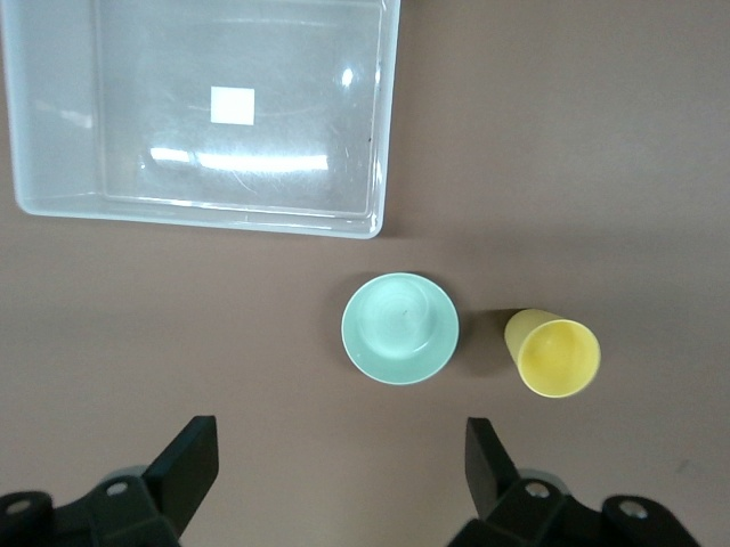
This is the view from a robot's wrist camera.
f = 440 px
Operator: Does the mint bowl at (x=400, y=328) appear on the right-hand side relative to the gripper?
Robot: yes
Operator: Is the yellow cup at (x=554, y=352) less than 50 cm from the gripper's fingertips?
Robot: yes
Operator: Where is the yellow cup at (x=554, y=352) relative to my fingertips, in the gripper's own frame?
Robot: right 211 mm, down 45 mm, forward 308 mm
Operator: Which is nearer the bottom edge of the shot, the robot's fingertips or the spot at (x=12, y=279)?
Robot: the robot's fingertips
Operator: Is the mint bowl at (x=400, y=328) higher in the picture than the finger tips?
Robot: yes
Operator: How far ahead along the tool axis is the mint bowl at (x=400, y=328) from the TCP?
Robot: approx. 335 mm
